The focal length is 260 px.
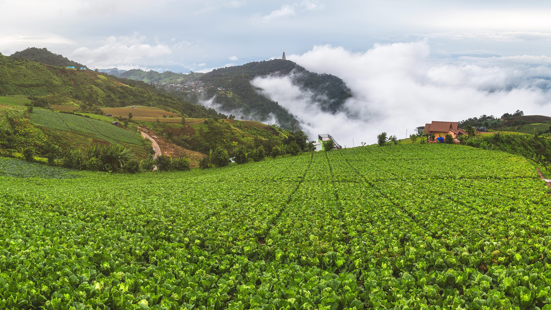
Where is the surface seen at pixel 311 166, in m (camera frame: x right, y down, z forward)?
(4.70, 1.55, 33.00)

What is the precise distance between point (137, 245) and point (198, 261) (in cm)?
219

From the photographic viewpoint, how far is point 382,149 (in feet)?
160

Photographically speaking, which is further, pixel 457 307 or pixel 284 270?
pixel 284 270

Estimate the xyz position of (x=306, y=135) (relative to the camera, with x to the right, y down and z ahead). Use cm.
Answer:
(916, -586, 7638)

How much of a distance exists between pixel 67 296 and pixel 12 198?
12.8m

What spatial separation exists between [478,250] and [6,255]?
12243mm

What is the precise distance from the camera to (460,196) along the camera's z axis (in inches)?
537

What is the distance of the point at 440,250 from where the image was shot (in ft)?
23.0

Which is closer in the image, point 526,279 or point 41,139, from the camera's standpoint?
point 526,279

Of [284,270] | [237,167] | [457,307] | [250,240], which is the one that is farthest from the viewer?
[237,167]

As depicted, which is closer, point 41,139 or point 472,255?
point 472,255

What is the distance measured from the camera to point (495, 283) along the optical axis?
5.75 meters

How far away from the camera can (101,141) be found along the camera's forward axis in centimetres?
6388

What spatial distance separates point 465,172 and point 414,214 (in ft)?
53.1

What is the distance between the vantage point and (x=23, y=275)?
5.55 metres

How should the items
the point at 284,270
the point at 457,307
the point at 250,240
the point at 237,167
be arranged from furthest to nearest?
the point at 237,167 → the point at 250,240 → the point at 284,270 → the point at 457,307

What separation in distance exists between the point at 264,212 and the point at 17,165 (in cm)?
3976

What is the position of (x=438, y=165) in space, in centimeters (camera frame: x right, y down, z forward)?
(1772, 115, 2775)

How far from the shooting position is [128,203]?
1374 centimetres

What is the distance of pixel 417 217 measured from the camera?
1029cm

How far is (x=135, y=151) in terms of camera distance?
65938 mm

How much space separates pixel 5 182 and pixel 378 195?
3021 cm
